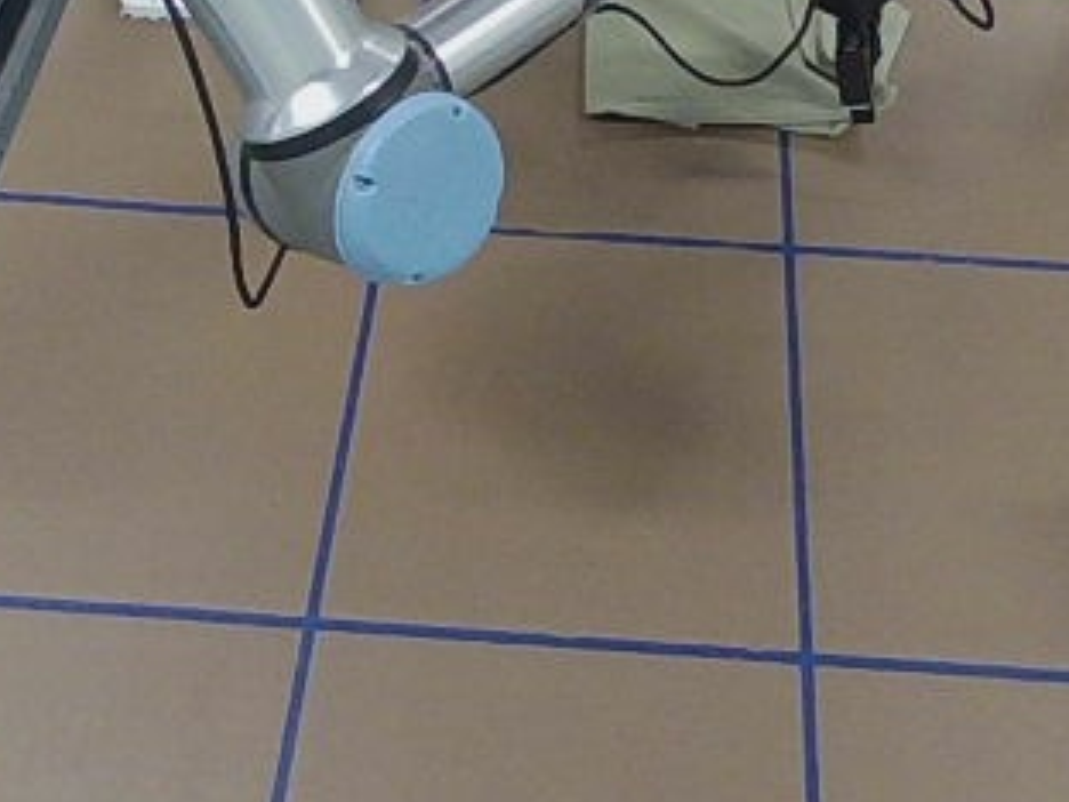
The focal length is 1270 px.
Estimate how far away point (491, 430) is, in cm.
111.9
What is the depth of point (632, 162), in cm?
129.9
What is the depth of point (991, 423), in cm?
112.7
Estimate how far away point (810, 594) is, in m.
1.04
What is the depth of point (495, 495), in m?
1.08
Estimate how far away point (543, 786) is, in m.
0.95
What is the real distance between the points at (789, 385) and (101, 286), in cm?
65.3
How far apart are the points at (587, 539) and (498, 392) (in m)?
0.16
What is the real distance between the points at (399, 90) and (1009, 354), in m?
0.70
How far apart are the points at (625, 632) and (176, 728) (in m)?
0.36
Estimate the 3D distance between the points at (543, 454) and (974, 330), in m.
0.42
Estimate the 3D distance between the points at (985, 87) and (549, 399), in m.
0.60
